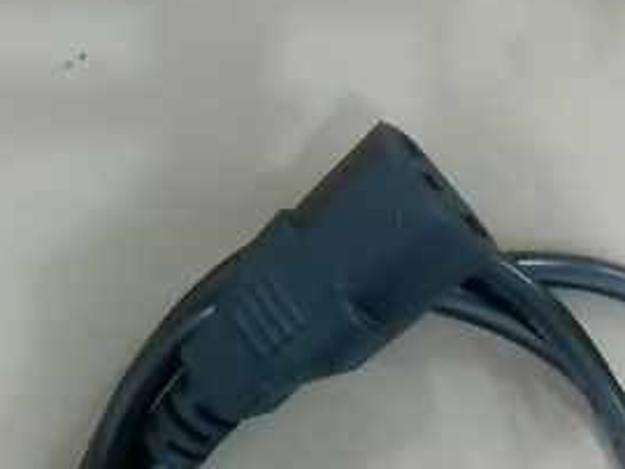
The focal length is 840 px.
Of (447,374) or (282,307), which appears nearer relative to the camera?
(282,307)

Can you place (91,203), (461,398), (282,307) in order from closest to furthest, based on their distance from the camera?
1. (282,307)
2. (91,203)
3. (461,398)

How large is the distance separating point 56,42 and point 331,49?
0.046m

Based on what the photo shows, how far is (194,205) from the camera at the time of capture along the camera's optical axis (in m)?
0.143

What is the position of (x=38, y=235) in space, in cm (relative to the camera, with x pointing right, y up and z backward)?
(-4.6, 0.0, -13.9)

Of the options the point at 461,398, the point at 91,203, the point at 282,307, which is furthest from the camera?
the point at 461,398

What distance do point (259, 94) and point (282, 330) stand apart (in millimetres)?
46

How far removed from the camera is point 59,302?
142mm

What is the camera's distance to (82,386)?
14.6 cm

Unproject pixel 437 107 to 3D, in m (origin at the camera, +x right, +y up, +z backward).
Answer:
(0.022, 0.023, -0.148)

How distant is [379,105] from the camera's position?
146 mm

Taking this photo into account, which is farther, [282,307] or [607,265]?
[607,265]

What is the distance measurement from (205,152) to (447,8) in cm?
5.0

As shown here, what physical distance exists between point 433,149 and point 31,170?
0.229ft

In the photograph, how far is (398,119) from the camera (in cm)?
14.7

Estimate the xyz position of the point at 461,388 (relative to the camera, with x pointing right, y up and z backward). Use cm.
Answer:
(2.9, -2.9, -16.0)

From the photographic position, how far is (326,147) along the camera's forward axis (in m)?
0.146

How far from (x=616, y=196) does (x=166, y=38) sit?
0.292 ft

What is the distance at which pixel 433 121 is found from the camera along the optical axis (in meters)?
0.149

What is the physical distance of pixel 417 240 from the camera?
0.110m

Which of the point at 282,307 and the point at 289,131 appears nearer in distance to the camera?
the point at 282,307

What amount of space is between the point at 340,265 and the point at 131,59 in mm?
53

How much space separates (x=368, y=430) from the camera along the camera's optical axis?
6.24 inches
